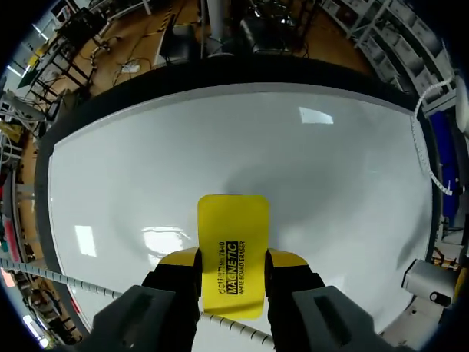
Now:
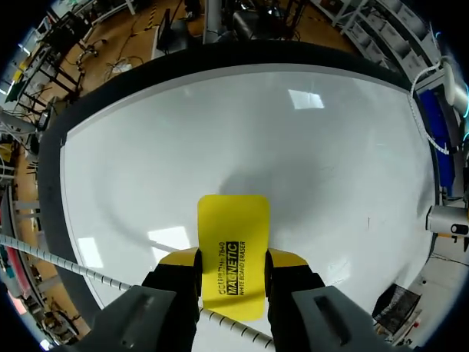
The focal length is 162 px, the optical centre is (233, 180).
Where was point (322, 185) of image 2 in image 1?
hidden
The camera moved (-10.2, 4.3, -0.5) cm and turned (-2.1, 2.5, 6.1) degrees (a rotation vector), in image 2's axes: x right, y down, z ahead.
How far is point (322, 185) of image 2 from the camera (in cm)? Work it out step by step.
In image 1: hidden, so can't triangulate
Estimated depth ≈ 16.6 cm
